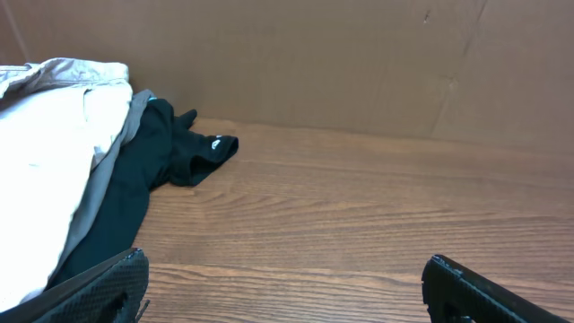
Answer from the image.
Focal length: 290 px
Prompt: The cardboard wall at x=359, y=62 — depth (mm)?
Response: 557 mm

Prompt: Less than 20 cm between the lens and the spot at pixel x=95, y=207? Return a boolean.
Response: false

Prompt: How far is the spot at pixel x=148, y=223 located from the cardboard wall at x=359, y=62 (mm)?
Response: 455 mm

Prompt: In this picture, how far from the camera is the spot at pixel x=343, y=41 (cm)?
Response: 53.5 cm

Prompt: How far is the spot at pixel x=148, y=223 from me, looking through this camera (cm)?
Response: 33.1 cm

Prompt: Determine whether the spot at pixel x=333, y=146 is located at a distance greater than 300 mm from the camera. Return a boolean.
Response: true

